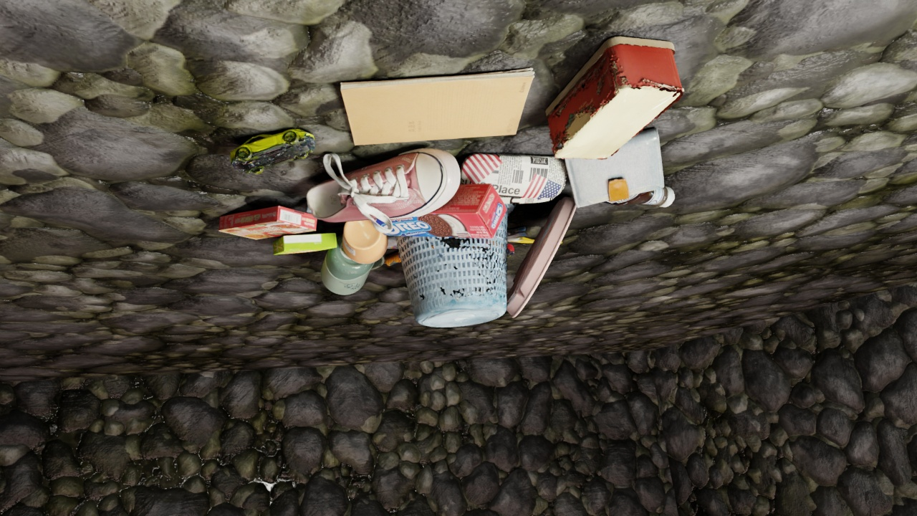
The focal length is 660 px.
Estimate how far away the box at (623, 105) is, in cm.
75.1
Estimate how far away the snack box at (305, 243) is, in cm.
111.4
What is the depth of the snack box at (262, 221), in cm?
103.0
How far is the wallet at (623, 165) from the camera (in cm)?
93.5
